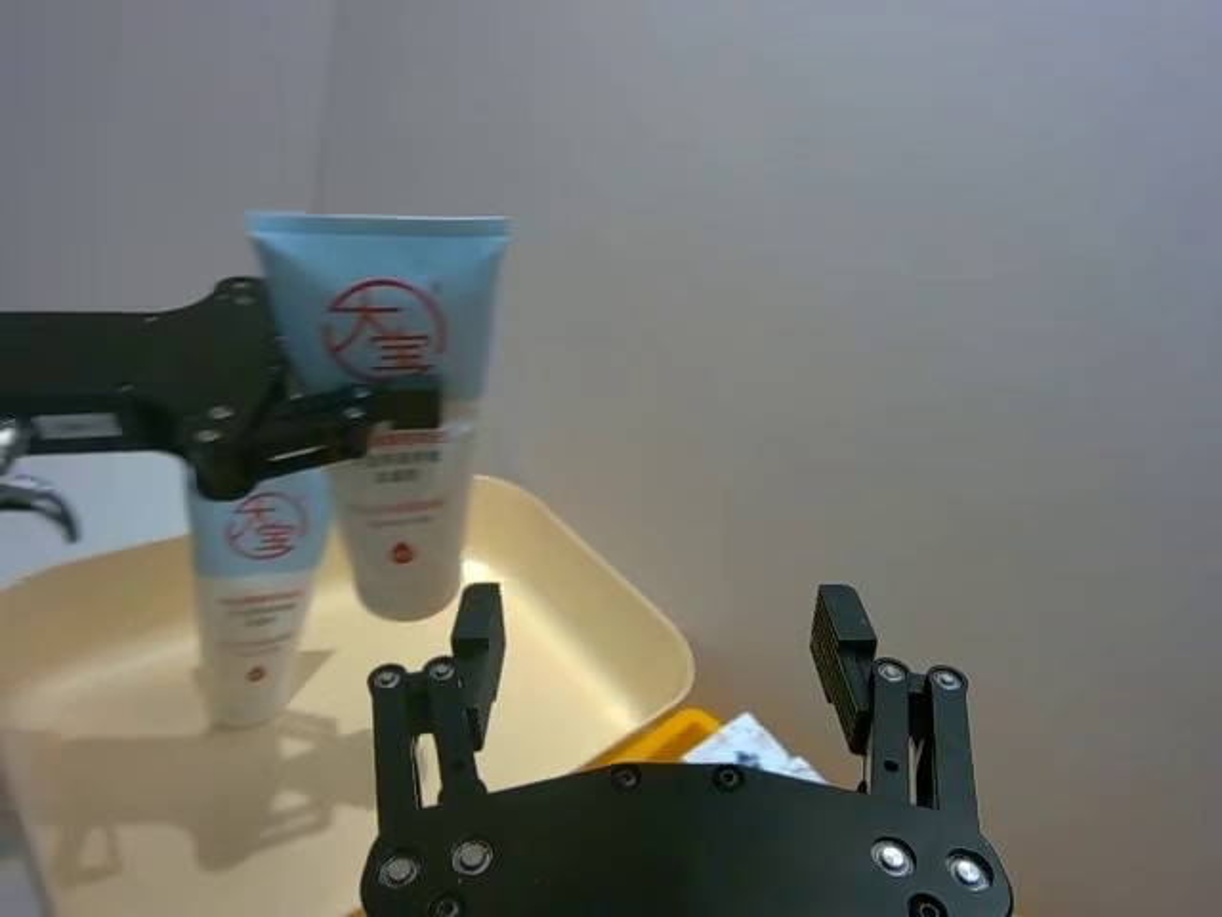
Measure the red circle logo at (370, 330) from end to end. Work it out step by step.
Physical span ≈ 3.8 cm
Opposite edges: (323, 330), (445, 330)
Span in the image = 445 − 323 = 122 px
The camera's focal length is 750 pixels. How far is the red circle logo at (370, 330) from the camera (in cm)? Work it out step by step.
Distance from the camera = focal length × physical span / span in the image = 750 × 3.8 / 122 = 23.4 cm
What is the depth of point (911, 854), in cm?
11.1
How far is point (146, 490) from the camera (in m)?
0.574
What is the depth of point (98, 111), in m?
0.614
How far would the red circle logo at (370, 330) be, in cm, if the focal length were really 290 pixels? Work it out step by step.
Distance from the camera = focal length × physical span / span in the image = 290 × 3.8 / 122 = 9.0 cm
